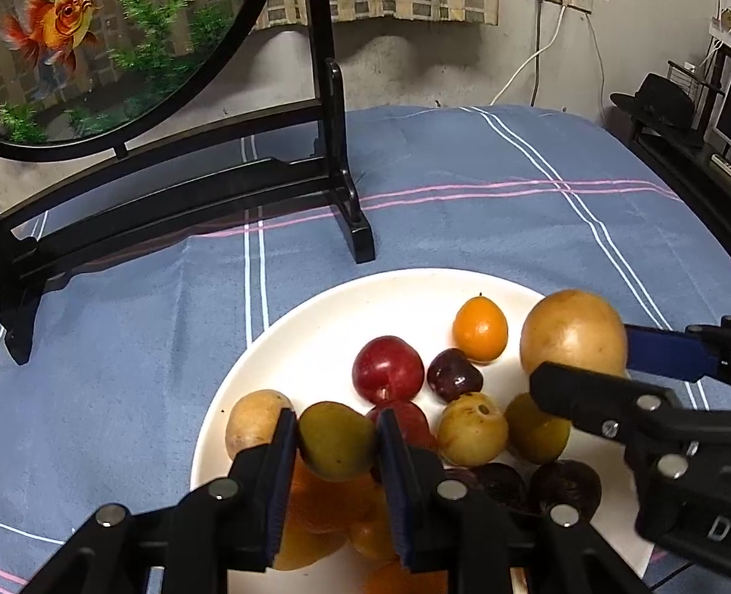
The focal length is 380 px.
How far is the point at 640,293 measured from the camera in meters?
0.258

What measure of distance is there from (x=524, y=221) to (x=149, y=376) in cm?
32.9

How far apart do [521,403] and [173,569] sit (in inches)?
6.92

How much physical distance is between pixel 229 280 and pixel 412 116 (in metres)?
0.318

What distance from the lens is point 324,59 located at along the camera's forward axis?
0.784 ft

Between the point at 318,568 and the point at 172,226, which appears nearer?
the point at 318,568

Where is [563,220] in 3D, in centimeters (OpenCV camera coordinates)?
(18.5, -7.3, 31.2)

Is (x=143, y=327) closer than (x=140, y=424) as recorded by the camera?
No

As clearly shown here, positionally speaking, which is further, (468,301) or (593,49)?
(593,49)

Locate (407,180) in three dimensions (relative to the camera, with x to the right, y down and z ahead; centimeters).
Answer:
(4.2, -11.5, 35.8)

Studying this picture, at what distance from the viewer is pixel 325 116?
27.4 cm

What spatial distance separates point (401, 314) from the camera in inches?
9.47

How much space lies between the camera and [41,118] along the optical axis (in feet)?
0.598

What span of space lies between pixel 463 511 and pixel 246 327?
0.221 metres

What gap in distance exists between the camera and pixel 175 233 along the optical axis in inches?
12.90

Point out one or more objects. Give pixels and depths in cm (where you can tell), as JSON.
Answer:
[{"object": "round goldfish screen", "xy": [91, 32]}, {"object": "small green-yellow fruit", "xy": [336, 439], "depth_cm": 10.7}, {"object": "white plate", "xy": [311, 326], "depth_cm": 22.7}]

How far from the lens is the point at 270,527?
0.069 meters

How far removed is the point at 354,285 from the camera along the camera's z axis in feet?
0.780
